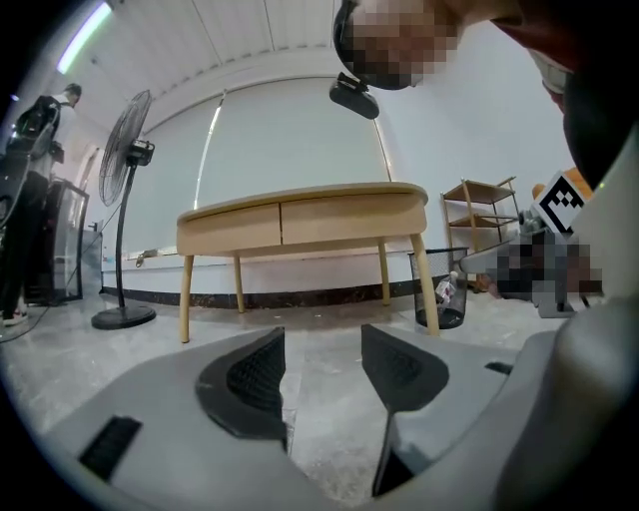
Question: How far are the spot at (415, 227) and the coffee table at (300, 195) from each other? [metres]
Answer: 0.324 m

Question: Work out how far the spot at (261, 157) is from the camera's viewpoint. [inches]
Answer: 45.1 in

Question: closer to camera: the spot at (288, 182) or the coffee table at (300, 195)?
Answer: the coffee table at (300, 195)

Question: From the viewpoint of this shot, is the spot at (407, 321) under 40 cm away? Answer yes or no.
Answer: no

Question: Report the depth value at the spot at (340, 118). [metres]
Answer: 1.192 m

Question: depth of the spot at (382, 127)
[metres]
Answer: 1.136 m

